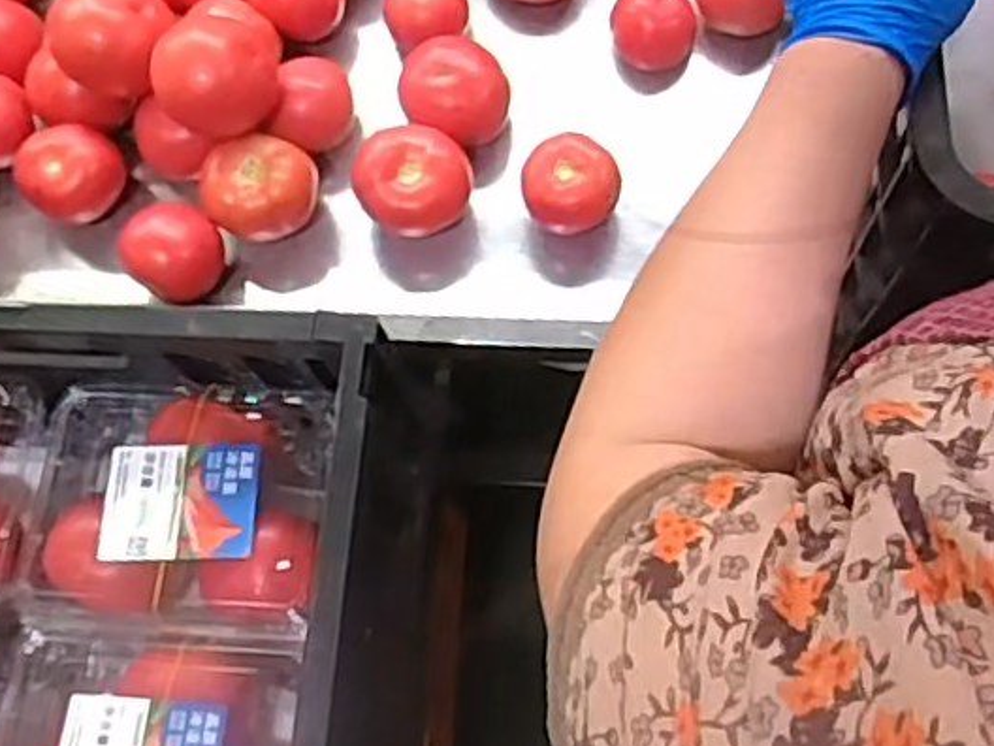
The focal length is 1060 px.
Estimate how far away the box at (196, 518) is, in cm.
59.3
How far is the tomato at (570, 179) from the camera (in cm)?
73.2
